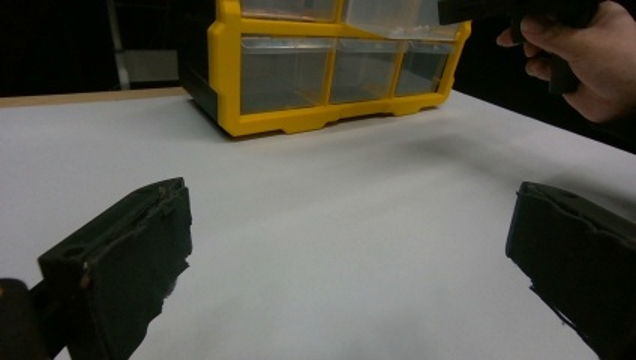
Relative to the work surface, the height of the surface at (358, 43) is 10.1 cm.
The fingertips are 9.8 cm off the work surface.
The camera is 16.3 cm above the work surface.
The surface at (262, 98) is 4.1 cm above the work surface.
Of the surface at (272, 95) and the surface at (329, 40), the surface at (272, 95) is lower.
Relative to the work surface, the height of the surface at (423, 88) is 3.4 cm.
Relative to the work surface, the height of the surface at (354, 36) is 10.9 cm.
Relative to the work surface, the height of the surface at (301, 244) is 0.0 cm.
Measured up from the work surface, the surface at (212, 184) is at 0.0 cm.
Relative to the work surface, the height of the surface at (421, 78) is 5.1 cm.
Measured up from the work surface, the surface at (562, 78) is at 11.3 cm.
